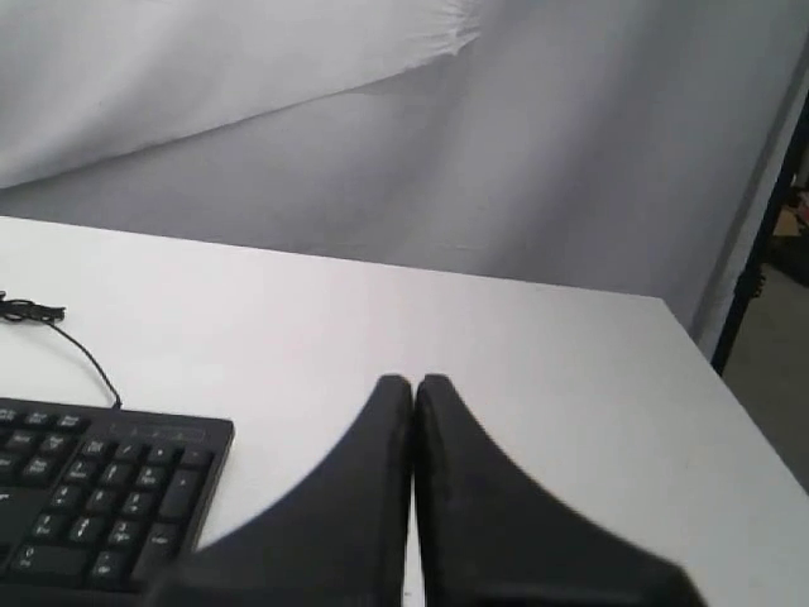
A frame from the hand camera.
- TCP vertical move in camera frame for the keyboard near column 108, row 487: down
- sideways offset of the keyboard near column 108, row 487 from fingertips: 16.1 cm left
- the keyboard near column 108, row 487 along-axis offset from the jaw tips: 18.3 cm
